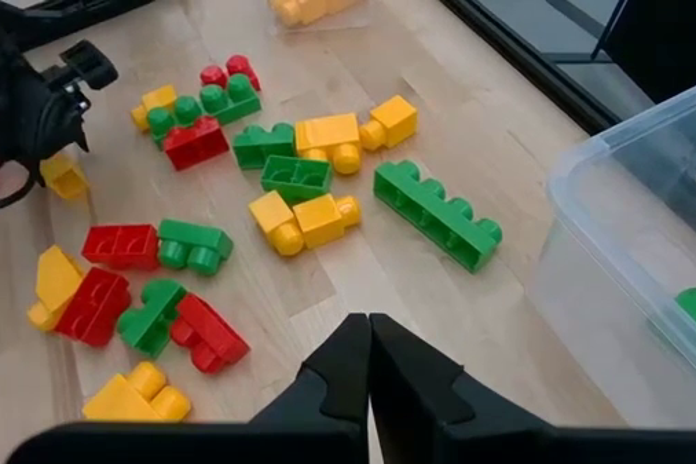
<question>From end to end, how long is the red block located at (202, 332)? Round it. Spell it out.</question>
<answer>six centimetres</answer>
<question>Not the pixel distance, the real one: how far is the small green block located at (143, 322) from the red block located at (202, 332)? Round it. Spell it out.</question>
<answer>five centimetres</answer>
